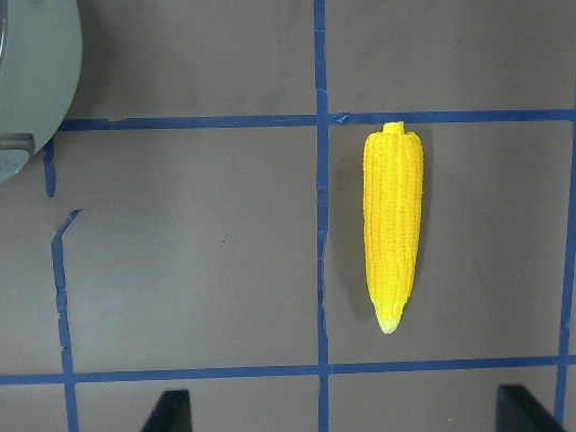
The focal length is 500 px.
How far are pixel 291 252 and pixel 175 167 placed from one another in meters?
0.132

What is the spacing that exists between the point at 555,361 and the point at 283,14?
0.423 m

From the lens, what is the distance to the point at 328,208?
1.529 feet

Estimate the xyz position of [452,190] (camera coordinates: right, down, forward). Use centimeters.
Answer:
(15.3, -2.4, 46.5)

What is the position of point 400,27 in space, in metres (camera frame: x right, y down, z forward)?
(0.099, -0.166, 0.442)

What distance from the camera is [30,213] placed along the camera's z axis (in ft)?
1.520

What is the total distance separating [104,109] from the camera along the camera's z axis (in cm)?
45.0

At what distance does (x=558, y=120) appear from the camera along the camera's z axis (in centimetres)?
45.6

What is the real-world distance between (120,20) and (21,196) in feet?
0.595

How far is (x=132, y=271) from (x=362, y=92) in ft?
0.878

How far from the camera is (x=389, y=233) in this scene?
42.6 cm

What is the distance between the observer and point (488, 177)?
18.22 inches

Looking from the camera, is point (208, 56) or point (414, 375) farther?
point (414, 375)

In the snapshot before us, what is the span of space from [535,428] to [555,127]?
40.8 cm

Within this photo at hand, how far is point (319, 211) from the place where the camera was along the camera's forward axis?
1.530ft

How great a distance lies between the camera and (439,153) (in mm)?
459

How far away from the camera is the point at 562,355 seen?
0.491 metres

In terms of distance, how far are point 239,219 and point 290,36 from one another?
169 millimetres

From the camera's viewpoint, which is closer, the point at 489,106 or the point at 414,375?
the point at 489,106

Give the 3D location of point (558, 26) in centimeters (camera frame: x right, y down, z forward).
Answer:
(24.2, -17.0, 44.2)

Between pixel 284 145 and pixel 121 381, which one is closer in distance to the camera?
pixel 284 145
